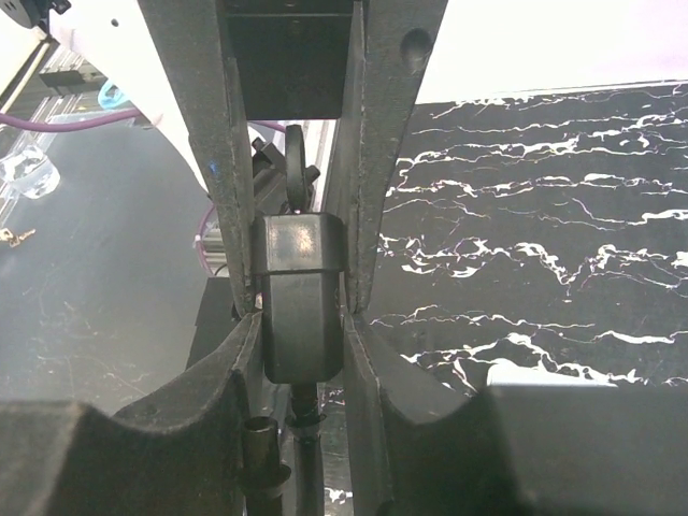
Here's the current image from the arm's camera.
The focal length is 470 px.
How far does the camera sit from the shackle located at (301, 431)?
~0.130 m
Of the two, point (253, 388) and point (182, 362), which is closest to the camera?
point (253, 388)
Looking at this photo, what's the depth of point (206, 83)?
~0.118 m
